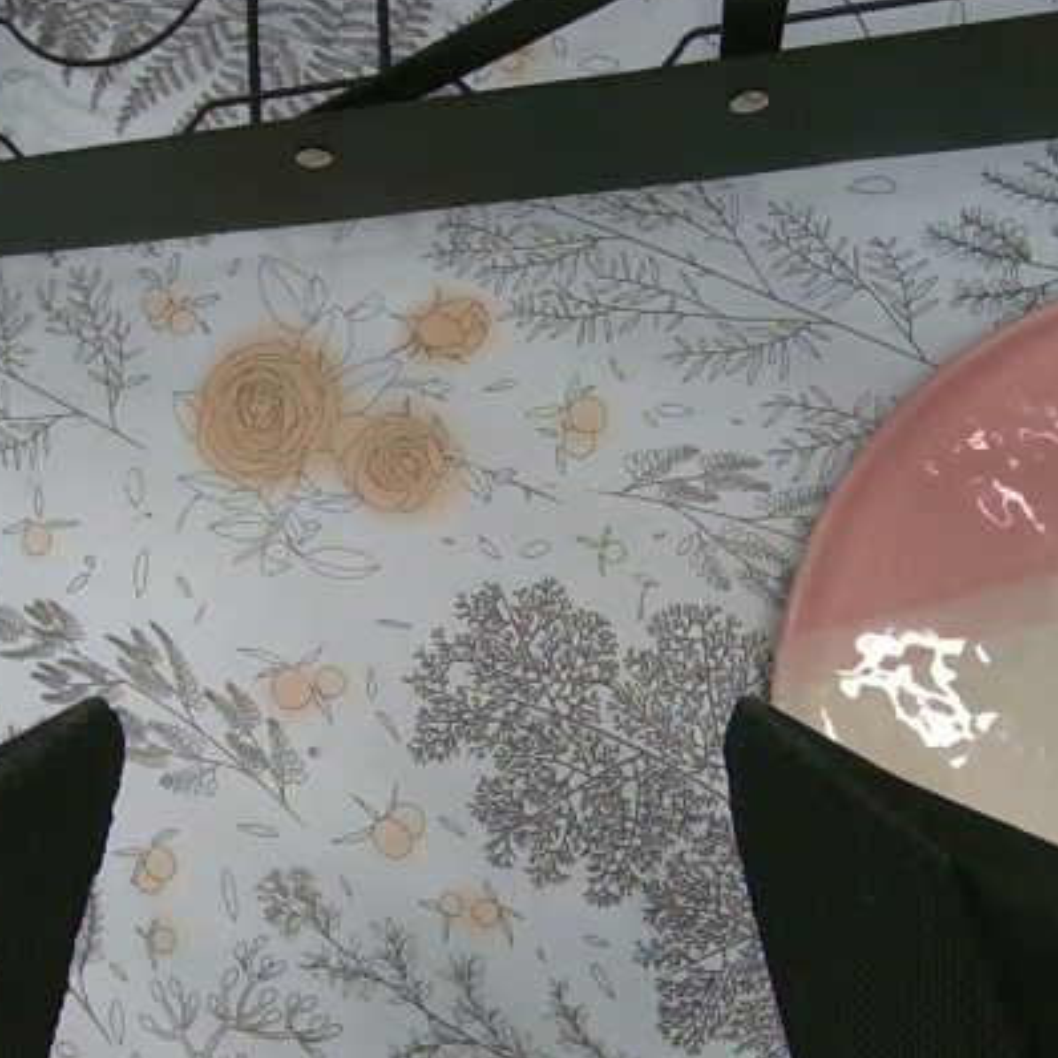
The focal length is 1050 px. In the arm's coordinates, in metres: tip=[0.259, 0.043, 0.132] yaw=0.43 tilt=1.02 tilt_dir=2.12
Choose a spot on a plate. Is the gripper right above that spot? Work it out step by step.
Plate: pixel (1032, 623)
Where the gripper would land: (517, 728)
Error right in the image ≈ 0.120 m
Error up in the image ≈ 0.023 m
Image right, in the arm's axes = (cos(yaw), sin(yaw)) = (cos(0.43), sin(0.43)) = (0.909, 0.417)
Image up, in the arm's axes = (-sin(yaw), cos(yaw)) = (-0.417, 0.909)
Move = error right × image right + error up × image up = 0.120 × (0.909, 0.417) + 0.023 × (-0.417, 0.909) = (0.099, 0.071) m
Target = tip + move = (0.259, 0.043) + (0.099, 0.071) = (0.358, 0.114) m
Length of the move = √(0.099² + 0.071²) = 0.122 m
Lined up (within 0.02 m)? 0.122 ≥ 0.02, so no
